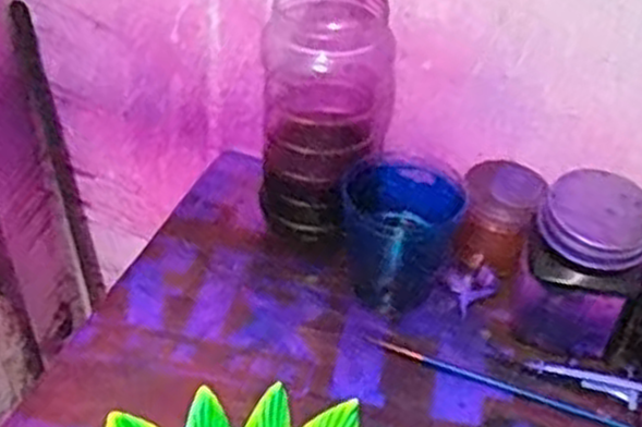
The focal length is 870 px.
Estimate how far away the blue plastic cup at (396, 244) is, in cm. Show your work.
Opposite edges: (400, 156), (400, 315)
True size ~ 10.2 cm
Size in pixels = 315 - 156 = 159 px
Distance from the camera = focal length * true size / size in pixels = 870 * 10.2 / 159 = 55.8 cm
